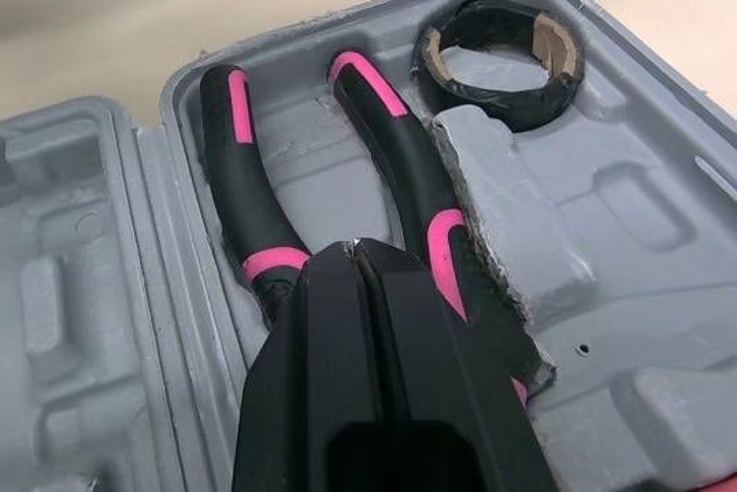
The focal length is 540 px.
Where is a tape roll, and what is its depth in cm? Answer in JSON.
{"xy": [485, 22], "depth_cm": 15.4}
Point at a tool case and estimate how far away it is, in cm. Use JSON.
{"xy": [86, 336], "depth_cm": 11.7}
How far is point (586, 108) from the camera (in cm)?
13.4
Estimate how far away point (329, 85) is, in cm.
15.4
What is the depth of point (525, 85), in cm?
14.1
